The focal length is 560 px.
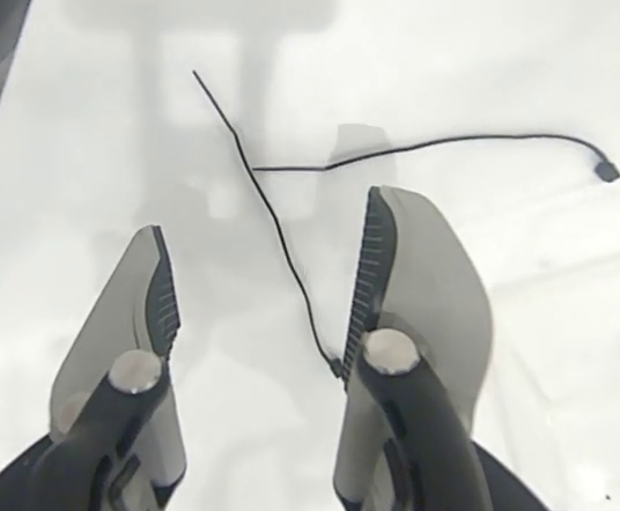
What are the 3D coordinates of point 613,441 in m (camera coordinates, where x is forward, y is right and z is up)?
(0.193, 0.101, -0.061)

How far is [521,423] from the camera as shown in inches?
7.38

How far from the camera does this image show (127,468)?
0.077 meters

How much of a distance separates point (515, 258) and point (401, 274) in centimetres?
7.6

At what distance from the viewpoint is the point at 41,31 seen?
12.7cm

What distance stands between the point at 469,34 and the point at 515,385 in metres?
0.107

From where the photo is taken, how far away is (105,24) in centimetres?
12.8

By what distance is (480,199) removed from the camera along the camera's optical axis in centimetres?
15.4

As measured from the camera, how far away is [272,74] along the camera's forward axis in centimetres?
13.6

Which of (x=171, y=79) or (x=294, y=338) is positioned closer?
(x=171, y=79)

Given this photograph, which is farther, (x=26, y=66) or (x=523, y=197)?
(x=523, y=197)

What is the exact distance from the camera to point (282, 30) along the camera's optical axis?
5.17 inches

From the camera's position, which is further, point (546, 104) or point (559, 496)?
point (559, 496)

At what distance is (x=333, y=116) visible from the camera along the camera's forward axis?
0.463 feet

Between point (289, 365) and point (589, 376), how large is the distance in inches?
3.60

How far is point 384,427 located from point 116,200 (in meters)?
0.099

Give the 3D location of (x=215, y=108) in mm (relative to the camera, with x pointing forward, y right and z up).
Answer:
(138, -21, 37)
